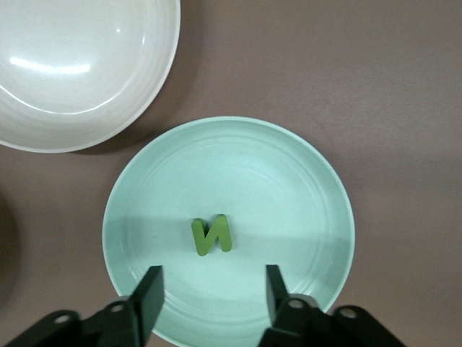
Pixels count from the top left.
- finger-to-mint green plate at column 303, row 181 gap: 11 centimetres
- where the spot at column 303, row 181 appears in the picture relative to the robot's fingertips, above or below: above
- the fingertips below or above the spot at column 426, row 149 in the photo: below
